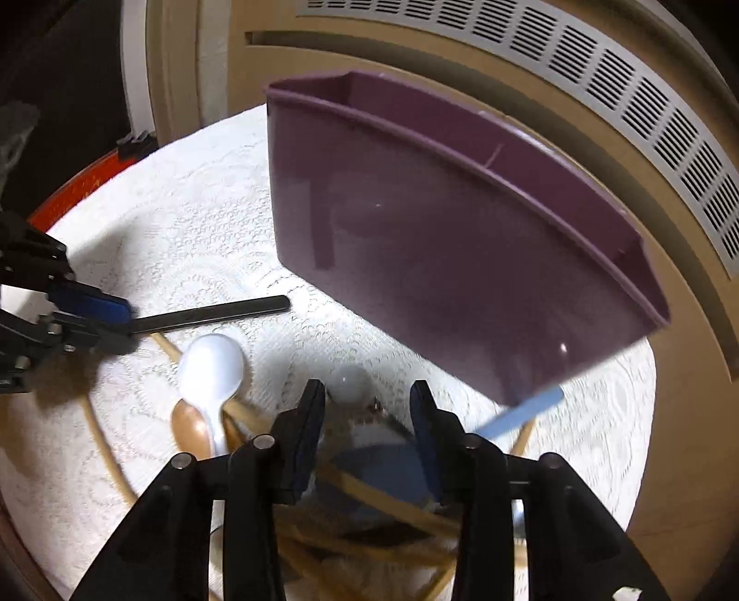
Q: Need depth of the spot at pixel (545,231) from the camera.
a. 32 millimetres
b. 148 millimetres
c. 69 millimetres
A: c.
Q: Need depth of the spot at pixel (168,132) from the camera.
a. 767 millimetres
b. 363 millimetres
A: b.
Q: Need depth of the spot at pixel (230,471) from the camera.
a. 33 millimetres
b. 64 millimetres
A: b.
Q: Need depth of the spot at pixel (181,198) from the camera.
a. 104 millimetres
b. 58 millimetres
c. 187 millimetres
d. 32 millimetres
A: c.
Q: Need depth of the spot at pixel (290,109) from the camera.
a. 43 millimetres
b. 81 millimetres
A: b.
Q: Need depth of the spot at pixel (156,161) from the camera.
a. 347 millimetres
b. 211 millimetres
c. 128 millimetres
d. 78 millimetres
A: b.
